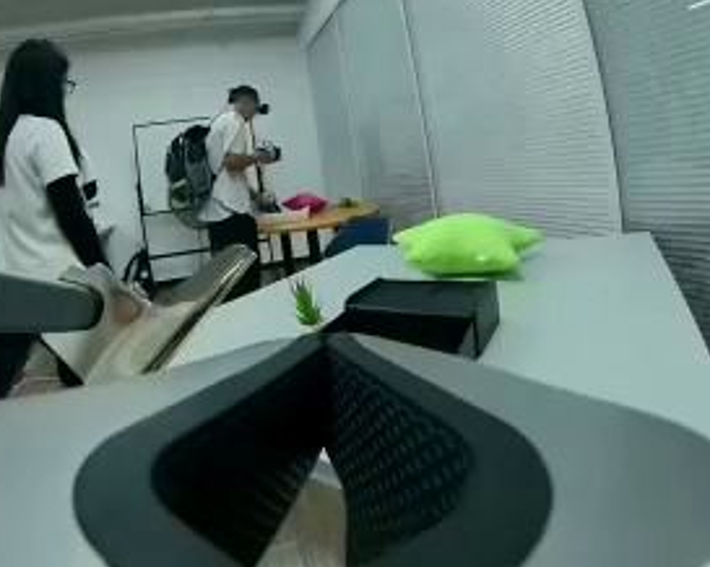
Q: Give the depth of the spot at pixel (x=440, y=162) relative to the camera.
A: 1.87 metres
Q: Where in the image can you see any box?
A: (x=422, y=310)
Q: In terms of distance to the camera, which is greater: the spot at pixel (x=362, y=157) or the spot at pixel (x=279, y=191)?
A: the spot at pixel (x=279, y=191)
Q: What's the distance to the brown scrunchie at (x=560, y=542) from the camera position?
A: brown scrunchie not found
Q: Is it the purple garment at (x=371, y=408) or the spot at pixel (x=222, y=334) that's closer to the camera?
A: can't see any purple garment
